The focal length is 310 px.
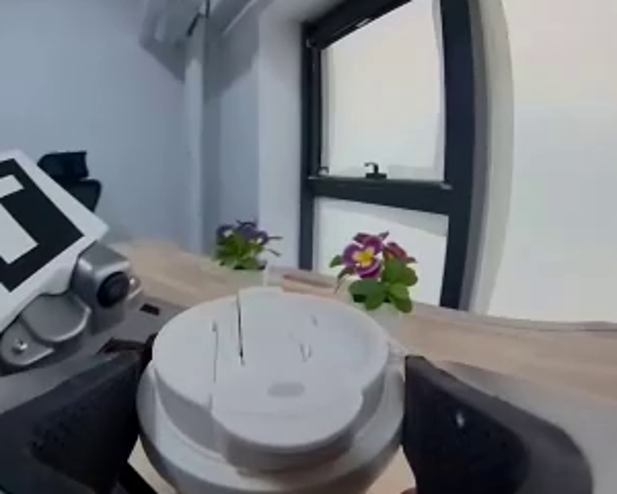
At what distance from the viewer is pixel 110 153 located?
6.362 ft

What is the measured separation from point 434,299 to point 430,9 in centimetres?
105.2

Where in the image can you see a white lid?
[268, 387]

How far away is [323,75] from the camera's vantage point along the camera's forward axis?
146.8cm

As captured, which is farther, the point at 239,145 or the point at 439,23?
the point at 239,145

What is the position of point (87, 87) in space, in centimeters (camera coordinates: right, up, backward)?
(-159.5, 114.4, -172.5)

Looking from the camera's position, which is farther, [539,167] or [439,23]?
[439,23]

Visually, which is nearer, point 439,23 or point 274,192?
point 439,23

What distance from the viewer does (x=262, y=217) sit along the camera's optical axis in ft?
5.132

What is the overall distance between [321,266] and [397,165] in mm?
750

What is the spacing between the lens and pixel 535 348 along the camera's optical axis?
16.24 inches

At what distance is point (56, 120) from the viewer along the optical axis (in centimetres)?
166.4

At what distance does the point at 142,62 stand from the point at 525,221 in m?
2.540

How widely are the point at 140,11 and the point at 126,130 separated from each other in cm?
98.0

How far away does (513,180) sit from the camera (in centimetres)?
86.3

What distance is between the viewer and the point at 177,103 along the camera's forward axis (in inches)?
83.77

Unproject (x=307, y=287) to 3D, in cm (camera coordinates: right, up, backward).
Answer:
(-0.1, -8.4, -65.5)

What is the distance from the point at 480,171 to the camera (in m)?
0.883
